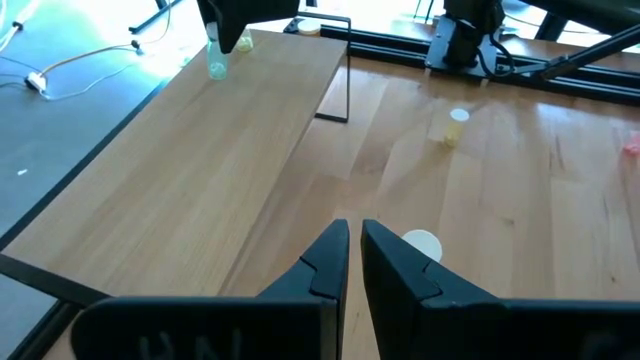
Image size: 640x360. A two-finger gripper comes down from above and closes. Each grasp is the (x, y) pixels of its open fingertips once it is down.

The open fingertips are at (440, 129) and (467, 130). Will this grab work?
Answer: Yes

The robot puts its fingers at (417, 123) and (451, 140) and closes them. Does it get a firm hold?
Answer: No

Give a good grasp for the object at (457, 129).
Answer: [[439, 125], [469, 133]]

